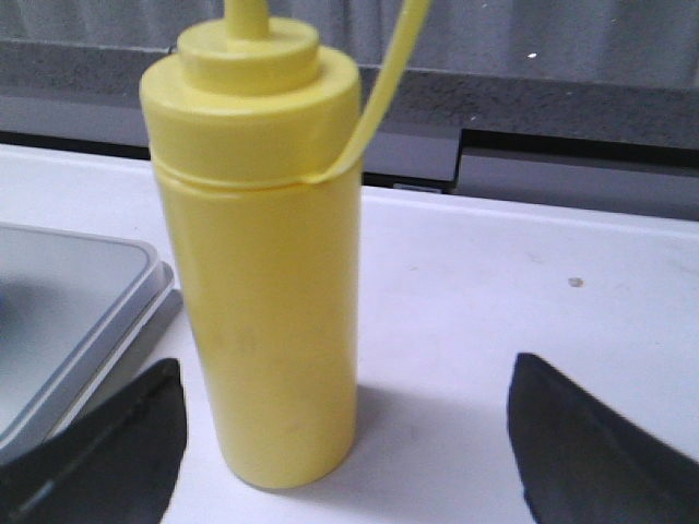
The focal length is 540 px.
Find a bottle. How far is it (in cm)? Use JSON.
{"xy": [251, 109], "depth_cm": 13.4}
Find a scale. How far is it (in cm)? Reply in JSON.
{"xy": [79, 294], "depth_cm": 27.3}
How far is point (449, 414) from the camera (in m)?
0.254
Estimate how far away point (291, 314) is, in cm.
17.1
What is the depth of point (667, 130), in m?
0.349
